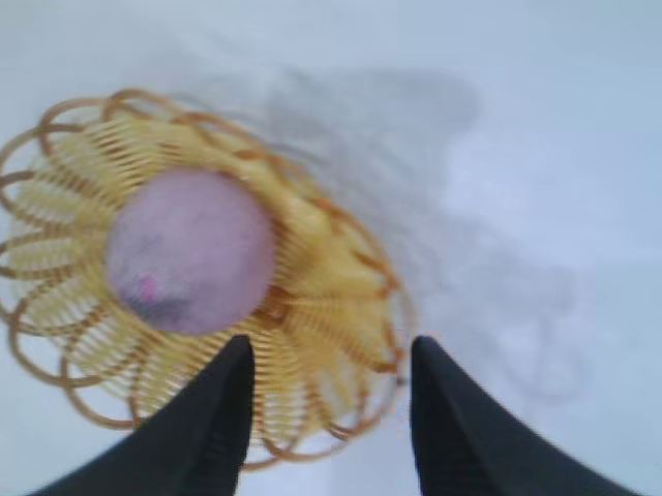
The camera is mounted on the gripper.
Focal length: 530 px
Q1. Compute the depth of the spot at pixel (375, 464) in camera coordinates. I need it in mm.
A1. 247 mm.

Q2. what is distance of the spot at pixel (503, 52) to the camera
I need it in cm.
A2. Close to 20.4 cm.

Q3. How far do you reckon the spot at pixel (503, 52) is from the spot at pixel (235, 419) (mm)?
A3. The distance is about 168 mm.

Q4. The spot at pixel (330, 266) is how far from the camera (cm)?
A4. Somewhere near 22.1 cm.

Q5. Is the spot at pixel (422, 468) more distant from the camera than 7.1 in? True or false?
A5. False

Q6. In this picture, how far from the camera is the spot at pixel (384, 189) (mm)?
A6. The spot at pixel (384, 189) sits about 215 mm away.

